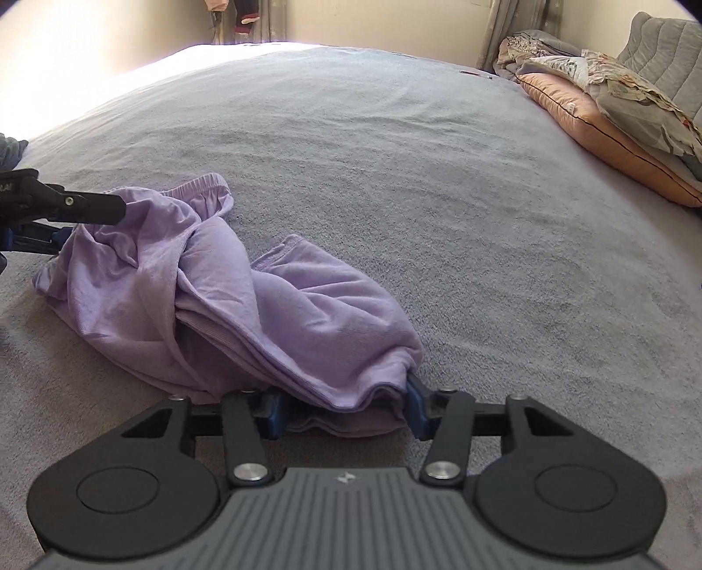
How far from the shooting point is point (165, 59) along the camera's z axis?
3.470 feet

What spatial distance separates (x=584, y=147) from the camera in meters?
0.49

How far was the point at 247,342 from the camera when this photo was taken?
10.4 cm

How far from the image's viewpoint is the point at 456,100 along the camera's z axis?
57.3 centimetres

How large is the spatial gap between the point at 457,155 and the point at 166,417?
0.40 meters

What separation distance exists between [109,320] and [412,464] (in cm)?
15.6

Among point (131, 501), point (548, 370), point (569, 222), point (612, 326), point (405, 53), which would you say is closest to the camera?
point (131, 501)

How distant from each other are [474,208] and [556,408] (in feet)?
0.65

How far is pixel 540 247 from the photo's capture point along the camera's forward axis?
25.5 cm

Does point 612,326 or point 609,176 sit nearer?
point 612,326

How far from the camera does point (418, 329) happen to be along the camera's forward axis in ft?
0.63

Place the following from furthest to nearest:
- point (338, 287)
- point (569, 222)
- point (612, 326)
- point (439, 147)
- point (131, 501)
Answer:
point (439, 147), point (569, 222), point (612, 326), point (338, 287), point (131, 501)

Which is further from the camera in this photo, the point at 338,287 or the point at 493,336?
the point at 493,336

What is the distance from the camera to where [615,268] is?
0.804 feet

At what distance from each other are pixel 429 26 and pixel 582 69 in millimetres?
1783

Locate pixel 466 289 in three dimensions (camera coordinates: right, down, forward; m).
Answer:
(0.083, -0.006, 0.217)

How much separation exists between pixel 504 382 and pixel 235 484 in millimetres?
160

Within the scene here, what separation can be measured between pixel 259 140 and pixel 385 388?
359 millimetres

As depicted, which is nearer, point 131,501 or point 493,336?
point 131,501

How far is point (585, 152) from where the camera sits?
19.42 inches

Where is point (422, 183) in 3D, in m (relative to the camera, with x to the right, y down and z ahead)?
(0.075, -0.113, 0.305)

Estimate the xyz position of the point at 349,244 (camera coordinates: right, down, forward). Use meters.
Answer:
(0.002, -0.040, 0.241)

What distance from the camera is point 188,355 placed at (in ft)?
0.38
